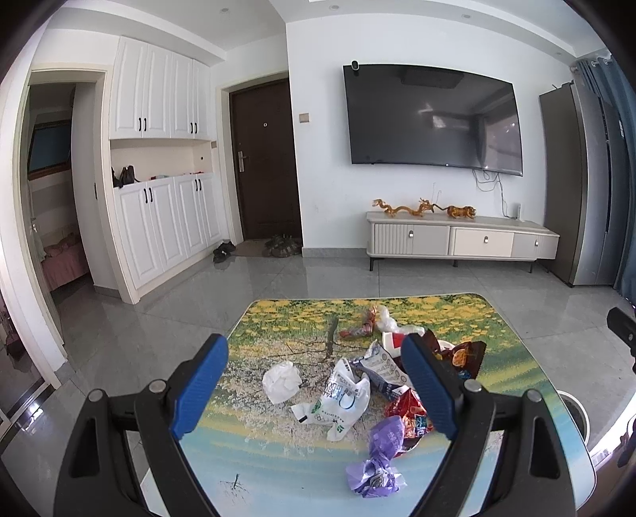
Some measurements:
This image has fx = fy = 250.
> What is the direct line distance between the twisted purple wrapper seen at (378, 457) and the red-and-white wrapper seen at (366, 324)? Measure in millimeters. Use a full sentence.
A string stretched from the twisted purple wrapper seen at (378, 457) to the red-and-white wrapper seen at (366, 324) would measure 268 millimeters.
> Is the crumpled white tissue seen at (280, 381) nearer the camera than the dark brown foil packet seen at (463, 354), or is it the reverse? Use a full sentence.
When the crumpled white tissue seen at (280, 381) and the dark brown foil packet seen at (463, 354) are compared by distance to the camera, the closer is the dark brown foil packet.
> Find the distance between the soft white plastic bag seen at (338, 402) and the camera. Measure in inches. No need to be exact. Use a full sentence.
Along the camera's viewing axis, the soft white plastic bag seen at (338, 402) is 11 inches out.
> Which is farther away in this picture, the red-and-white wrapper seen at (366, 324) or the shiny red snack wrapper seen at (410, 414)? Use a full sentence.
Comparing the shiny red snack wrapper seen at (410, 414) and the red-and-white wrapper seen at (366, 324), the more distant object is the red-and-white wrapper.
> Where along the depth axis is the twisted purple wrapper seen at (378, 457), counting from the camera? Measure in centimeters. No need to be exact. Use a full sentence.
The camera sees the twisted purple wrapper seen at (378, 457) at a depth of 19 centimeters.
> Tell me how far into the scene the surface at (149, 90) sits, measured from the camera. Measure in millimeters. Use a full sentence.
From the viewpoint of this photo, the surface at (149, 90) is 1358 millimeters away.
